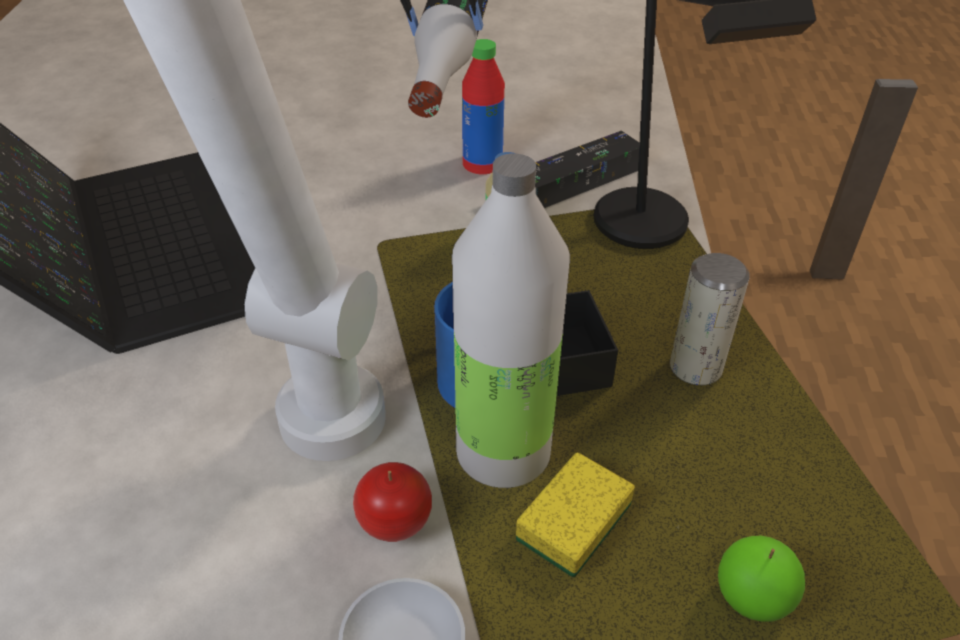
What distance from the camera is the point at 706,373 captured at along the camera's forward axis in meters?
0.845

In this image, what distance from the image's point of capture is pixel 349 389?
770 mm

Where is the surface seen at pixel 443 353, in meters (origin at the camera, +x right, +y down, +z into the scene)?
(-0.034, 0.031, 0.802)

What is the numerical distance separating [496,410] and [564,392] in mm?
166

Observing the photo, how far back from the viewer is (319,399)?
761 mm

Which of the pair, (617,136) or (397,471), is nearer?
(397,471)

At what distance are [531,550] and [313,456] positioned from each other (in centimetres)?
21.7

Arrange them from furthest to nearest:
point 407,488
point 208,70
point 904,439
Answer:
1. point 904,439
2. point 407,488
3. point 208,70

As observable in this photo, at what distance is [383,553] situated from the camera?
0.721 meters

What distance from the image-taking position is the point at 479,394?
0.694 m

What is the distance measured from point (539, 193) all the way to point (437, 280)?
185mm

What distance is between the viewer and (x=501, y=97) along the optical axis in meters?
1.078

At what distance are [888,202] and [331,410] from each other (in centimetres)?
217.6

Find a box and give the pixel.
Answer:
[585, 167]

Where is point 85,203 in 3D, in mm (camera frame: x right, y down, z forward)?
(-492, -145, 1067)

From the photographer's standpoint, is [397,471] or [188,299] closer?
[397,471]

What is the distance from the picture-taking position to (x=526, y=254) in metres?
0.605

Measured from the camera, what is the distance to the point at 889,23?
3.346 m
